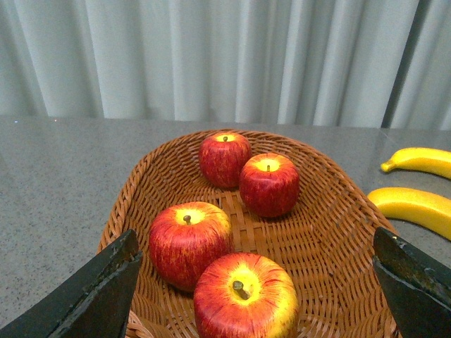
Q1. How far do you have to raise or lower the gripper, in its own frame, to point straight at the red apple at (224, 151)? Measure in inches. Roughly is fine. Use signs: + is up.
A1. -3

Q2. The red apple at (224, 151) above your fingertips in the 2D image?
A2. yes

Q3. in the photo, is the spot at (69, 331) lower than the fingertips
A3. yes

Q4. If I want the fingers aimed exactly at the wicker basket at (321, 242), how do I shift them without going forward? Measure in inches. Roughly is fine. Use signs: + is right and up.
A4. (+4, -6)

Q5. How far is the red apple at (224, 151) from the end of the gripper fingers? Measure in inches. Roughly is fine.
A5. 10

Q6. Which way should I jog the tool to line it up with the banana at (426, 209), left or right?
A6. right

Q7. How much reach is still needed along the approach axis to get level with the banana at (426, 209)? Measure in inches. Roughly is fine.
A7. 8

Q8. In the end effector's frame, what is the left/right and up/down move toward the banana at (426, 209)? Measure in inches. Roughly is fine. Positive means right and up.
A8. (+9, -5)

